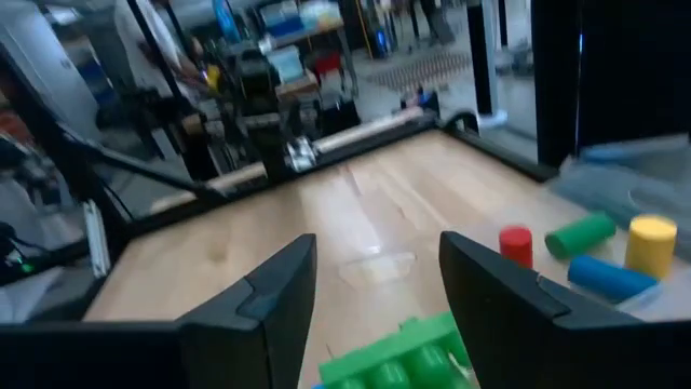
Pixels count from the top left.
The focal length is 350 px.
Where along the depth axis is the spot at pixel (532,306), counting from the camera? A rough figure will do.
6 cm
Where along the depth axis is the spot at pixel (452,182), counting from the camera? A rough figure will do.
56 cm
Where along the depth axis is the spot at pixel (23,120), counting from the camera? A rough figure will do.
65 cm
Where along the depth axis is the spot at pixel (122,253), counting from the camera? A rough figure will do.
73 cm
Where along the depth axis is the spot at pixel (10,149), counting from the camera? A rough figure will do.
270 cm
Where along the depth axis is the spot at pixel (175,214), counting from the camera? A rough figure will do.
77 cm
